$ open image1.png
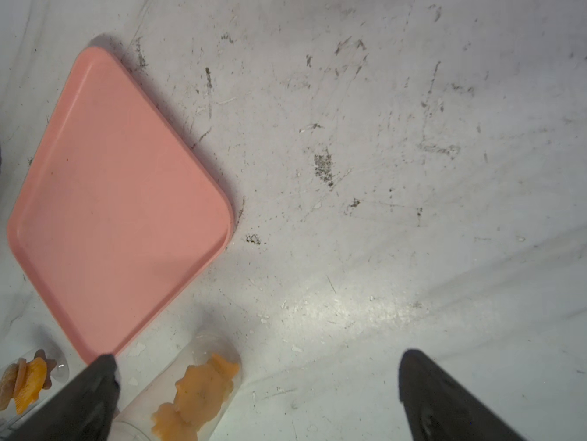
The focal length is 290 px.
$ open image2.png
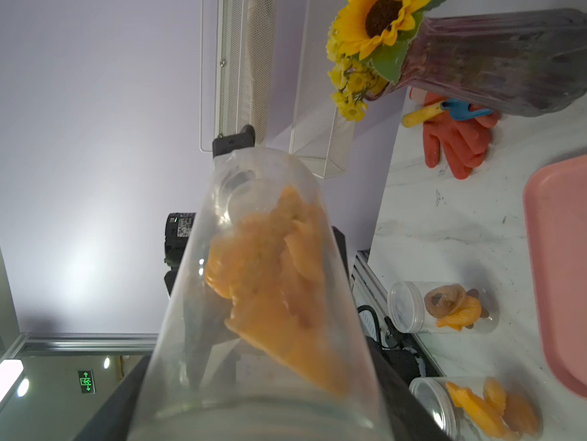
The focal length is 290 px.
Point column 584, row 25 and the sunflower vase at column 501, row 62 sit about 81 millimeters from each other.
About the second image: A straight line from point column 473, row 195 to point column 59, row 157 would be 813 millimeters long.
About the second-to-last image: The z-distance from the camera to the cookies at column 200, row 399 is 246 millimeters.
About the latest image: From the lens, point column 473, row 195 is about 483 millimeters away.
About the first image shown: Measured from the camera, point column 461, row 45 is 182 millimeters away.
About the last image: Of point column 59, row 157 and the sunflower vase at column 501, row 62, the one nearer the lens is the sunflower vase at column 501, row 62.
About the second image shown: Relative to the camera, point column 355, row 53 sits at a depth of 279 millimeters.
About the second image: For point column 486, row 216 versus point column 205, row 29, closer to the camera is point column 486, row 216.
